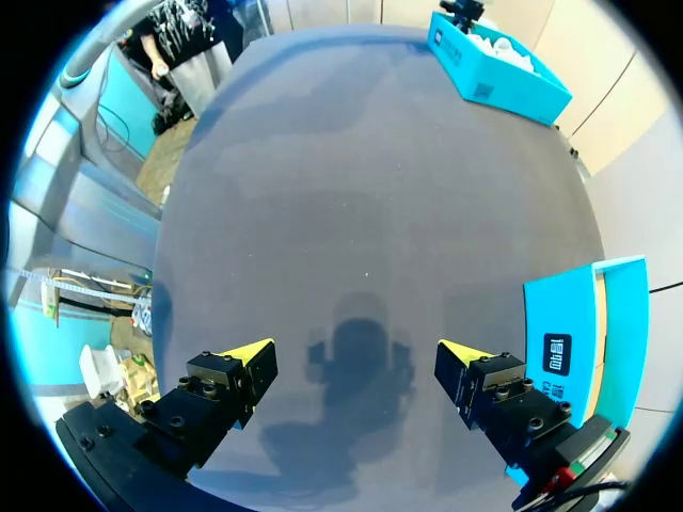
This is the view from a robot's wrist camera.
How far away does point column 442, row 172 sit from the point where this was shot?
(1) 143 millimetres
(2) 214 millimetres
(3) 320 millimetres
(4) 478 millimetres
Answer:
(3)
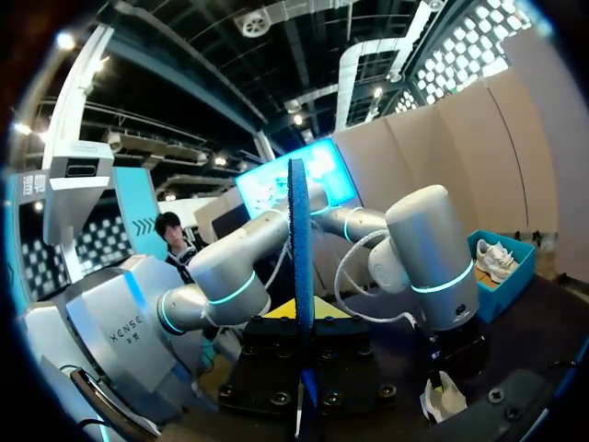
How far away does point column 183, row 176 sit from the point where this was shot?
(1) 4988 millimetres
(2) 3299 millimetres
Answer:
(1)
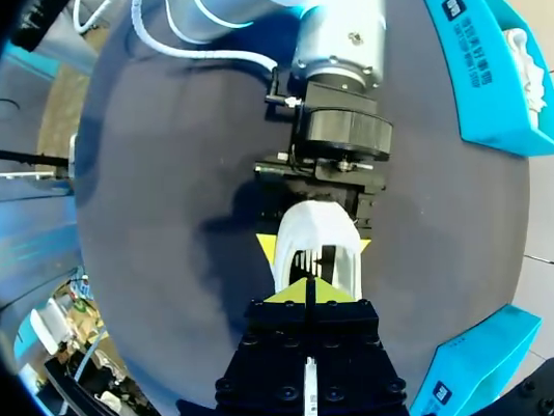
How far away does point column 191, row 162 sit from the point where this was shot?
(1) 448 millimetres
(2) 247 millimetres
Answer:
(2)
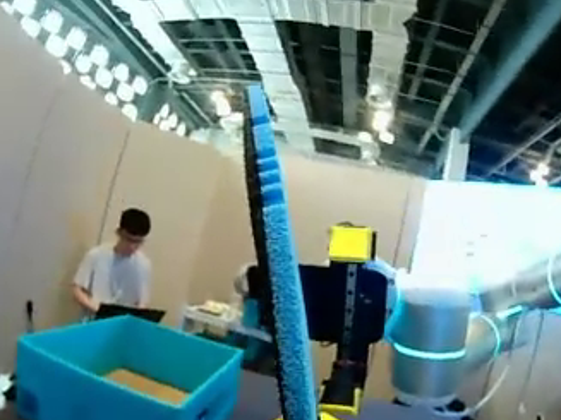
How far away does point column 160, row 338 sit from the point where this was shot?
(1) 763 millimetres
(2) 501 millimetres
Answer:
(1)
